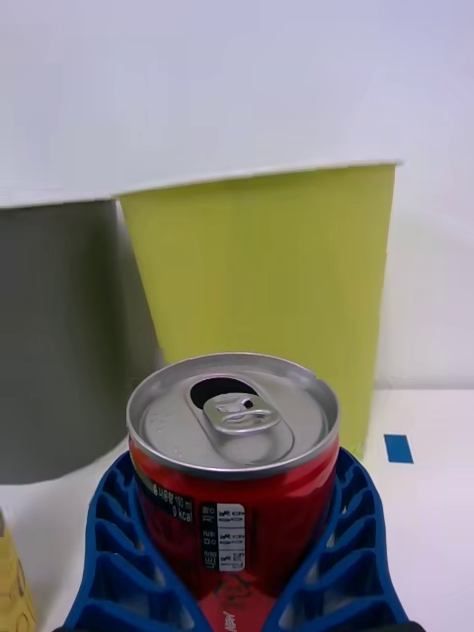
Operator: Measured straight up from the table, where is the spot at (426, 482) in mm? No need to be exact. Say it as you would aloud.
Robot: Zero millimetres.
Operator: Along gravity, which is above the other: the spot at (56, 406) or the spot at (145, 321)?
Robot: The spot at (145, 321).
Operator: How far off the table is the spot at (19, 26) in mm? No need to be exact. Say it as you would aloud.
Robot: Four hundred one millimetres.
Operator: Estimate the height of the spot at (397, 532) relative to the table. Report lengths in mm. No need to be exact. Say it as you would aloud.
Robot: Zero millimetres.
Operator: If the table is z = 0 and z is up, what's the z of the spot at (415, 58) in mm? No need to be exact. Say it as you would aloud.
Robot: Three hundred seventeen millimetres.
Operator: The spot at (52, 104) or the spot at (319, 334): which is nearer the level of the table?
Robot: The spot at (319, 334).
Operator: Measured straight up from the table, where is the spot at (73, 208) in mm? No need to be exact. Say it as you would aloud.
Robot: Two hundred twenty-five millimetres.
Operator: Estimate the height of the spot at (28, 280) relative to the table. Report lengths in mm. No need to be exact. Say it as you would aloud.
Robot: One hundred seventy-eight millimetres.
